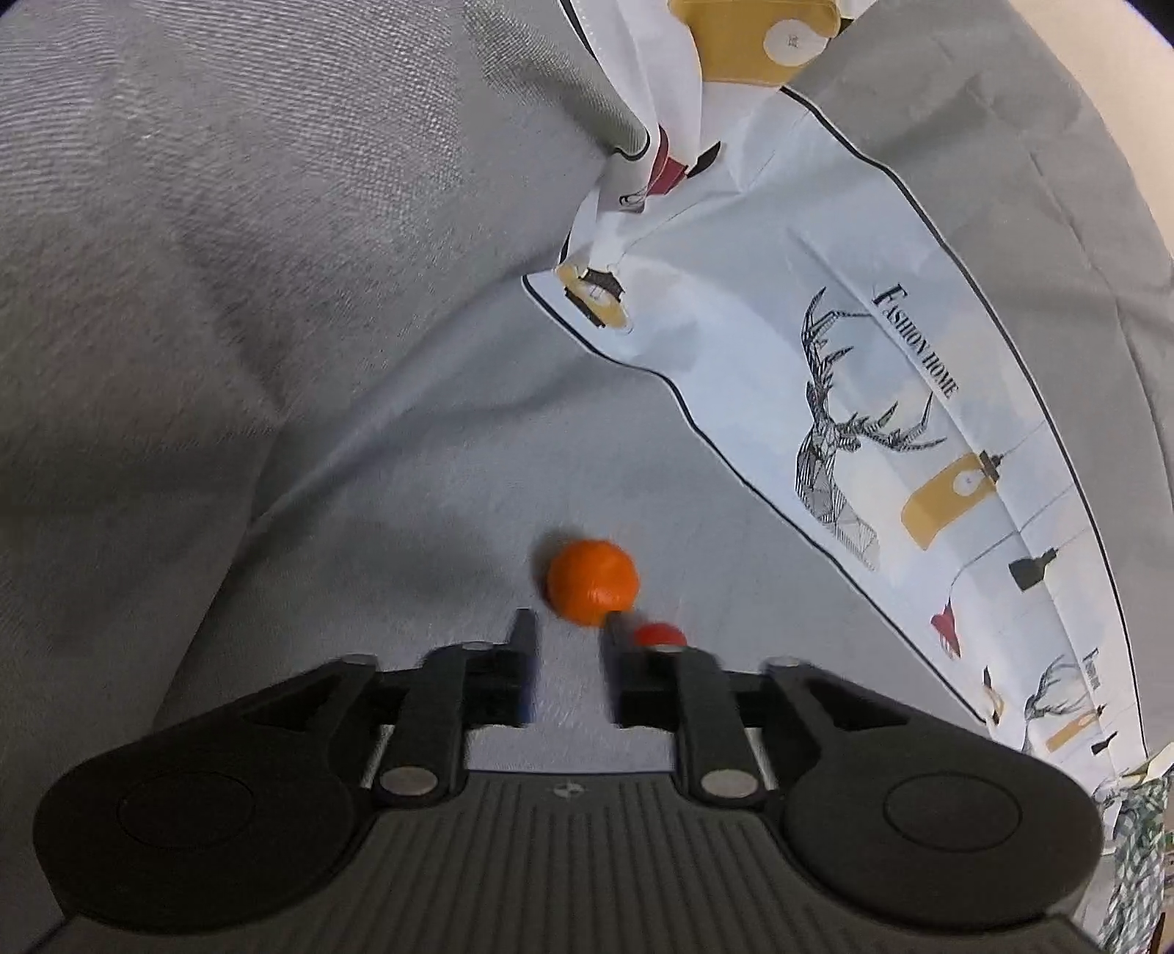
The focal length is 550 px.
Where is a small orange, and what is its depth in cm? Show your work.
Pixel: (593, 581)
Edges: (550, 603), (631, 559)
Apparent size = sqrt((631 - 550)^2 + (603 - 559)^2) = 92 px
Real size ≈ 3.9 cm
Distance = focal length * real size / apparent size = 550 * 3.9 / 92 = 23.3 cm
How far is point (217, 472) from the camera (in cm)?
8.9
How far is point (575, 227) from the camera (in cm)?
26.4
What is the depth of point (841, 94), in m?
0.284
